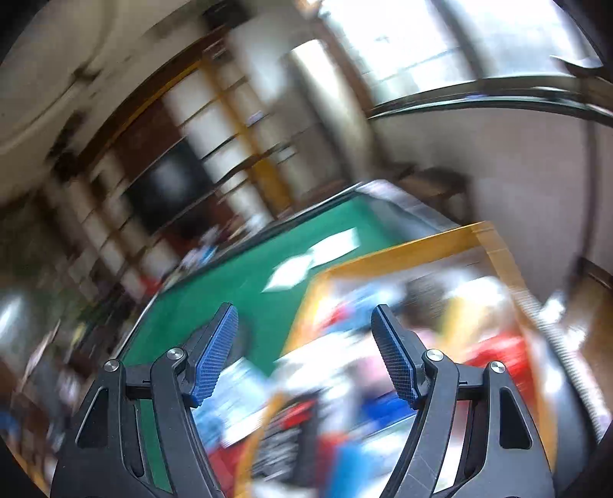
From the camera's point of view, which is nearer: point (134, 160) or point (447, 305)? point (447, 305)
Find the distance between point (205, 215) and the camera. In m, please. 2.61 metres
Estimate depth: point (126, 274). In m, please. 2.88 metres
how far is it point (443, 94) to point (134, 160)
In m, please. 3.16 metres
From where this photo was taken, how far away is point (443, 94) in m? 0.86 metres
